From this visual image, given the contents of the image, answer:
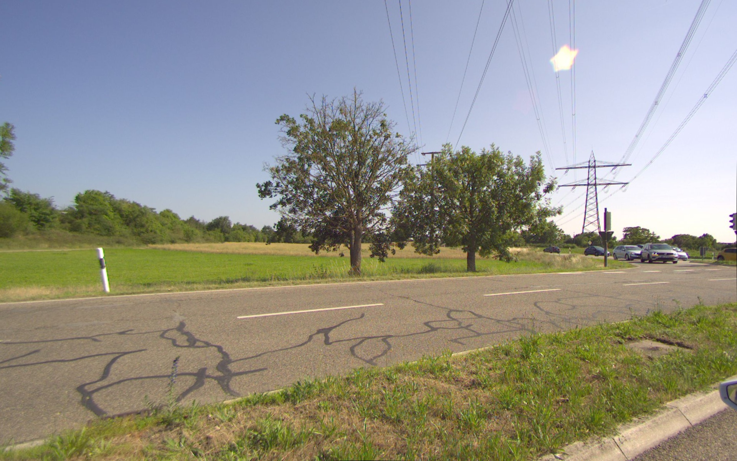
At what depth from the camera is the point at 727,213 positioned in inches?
1029

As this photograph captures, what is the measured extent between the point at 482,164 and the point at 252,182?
10843 mm

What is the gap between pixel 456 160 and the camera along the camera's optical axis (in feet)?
53.5

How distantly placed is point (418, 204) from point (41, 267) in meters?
20.4

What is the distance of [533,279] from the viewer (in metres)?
12.4

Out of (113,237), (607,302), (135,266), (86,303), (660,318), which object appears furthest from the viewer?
(113,237)

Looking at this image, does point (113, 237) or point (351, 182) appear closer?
point (351, 182)

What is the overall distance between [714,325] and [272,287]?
8.56 meters

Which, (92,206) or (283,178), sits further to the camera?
(92,206)

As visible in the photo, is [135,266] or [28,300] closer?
[28,300]

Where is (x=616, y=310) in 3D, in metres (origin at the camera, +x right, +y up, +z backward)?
(4.78, -1.44, -7.38)

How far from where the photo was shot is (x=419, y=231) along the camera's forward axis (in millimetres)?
19062

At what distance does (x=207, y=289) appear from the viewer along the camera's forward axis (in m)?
9.07

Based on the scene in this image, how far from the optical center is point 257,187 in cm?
1551

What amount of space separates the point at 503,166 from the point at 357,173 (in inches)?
250

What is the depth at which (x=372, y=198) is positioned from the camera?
16433 mm

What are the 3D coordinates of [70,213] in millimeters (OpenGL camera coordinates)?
(-49927, 3088, -62771)

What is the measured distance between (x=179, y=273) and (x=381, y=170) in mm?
12671

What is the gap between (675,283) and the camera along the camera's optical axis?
12.1 metres

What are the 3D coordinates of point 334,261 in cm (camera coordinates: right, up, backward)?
(-312, -232, -3213)

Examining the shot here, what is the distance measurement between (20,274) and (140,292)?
507 inches

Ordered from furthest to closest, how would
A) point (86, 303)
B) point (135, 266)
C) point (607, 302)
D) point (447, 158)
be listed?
point (135, 266) > point (447, 158) > point (607, 302) > point (86, 303)

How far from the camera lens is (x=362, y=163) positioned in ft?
47.5
